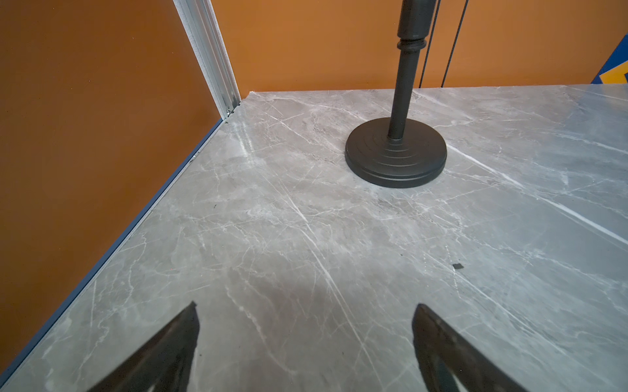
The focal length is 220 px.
<question>Which sits further from the lens, the spot at (321, 57) or the spot at (445, 214)?</question>
<answer>spot at (321, 57)</answer>
<question>Tell me how far into the scene the spot at (322, 162) sits, measured from the camera. [cm] Leave out the unit.</question>
<answer>27.5</answer>
<question>Let me know the depth of the spot at (182, 106). [cm] Leave out the unit.</question>
<answer>35.1</answer>
<question>Tell me the distance from the viewpoint to the spot at (379, 212). [cm] Leave out the unit.</question>
<answer>21.6</answer>
<question>How far into the scene is the spot at (401, 177), counting from the camera (cm)? Leave out the unit.</question>
<answer>22.7</answer>
